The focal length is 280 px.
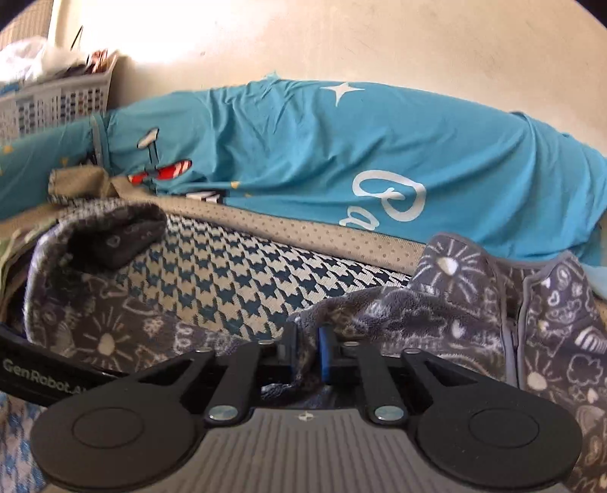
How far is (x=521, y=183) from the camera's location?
0.200m

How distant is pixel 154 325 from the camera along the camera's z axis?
0.515 ft

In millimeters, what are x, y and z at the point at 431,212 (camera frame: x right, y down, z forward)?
(119, -47, 247)

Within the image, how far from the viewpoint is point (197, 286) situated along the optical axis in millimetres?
221

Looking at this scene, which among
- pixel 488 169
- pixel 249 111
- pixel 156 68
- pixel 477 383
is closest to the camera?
pixel 477 383

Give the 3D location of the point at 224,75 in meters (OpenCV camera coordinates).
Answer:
(-0.137, -0.318, 0.390)

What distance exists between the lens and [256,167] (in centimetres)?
31.7

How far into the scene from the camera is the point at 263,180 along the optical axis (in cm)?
30.1

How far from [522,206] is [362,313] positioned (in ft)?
0.653

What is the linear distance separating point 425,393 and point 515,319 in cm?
15.2

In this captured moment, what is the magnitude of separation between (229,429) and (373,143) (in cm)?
26.9

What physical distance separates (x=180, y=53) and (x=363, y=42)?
14.16 inches

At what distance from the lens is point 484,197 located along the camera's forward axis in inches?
8.76

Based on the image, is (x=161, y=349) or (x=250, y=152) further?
(x=250, y=152)

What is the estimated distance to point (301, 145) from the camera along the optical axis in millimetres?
282

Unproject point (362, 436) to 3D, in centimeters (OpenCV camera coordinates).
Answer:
(1.2, 3.5, 4.8)

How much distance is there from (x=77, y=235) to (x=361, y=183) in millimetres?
273

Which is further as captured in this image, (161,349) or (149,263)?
(149,263)

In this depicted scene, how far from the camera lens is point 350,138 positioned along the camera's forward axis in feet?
0.866

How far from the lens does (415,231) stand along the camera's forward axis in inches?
9.94

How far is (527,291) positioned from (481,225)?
0.083 metres

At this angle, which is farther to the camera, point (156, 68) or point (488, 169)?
point (156, 68)

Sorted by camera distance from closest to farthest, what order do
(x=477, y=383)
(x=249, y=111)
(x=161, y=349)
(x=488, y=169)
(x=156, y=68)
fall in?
(x=477, y=383)
(x=161, y=349)
(x=488, y=169)
(x=249, y=111)
(x=156, y=68)
